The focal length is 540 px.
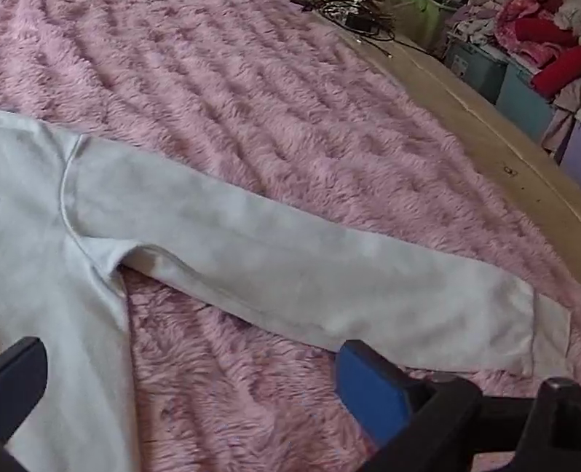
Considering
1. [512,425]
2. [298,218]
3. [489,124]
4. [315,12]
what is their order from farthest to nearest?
[315,12] → [489,124] → [298,218] → [512,425]

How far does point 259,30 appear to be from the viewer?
995mm

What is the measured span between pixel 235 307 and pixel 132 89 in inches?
14.78

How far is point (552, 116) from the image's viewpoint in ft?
6.131

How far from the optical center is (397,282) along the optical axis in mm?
489

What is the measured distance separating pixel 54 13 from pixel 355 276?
694 mm

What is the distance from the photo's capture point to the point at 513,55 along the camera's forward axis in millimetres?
2015

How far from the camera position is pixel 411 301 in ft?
1.551

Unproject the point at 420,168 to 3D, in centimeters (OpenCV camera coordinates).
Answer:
(16.3, -8.2, 66.6)

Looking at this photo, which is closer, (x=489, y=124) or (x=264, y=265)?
(x=264, y=265)

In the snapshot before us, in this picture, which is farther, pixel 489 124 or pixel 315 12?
pixel 315 12

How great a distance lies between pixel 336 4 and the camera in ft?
4.732

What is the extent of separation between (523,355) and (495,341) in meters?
0.030

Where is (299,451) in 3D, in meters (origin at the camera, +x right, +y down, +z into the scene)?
(0.010, 0.141, 0.339)

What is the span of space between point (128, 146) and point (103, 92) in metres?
0.119

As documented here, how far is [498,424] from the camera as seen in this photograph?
0.090m

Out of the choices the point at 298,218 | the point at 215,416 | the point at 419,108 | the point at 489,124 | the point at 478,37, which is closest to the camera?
the point at 215,416

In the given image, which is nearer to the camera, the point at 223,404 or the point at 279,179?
the point at 223,404

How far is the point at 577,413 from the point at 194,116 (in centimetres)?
59.7

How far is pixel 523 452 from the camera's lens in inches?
2.72

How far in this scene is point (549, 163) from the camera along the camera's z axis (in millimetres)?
1058

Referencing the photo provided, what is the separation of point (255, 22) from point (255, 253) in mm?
686

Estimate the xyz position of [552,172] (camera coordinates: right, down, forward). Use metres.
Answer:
(0.539, -0.121, 1.019)
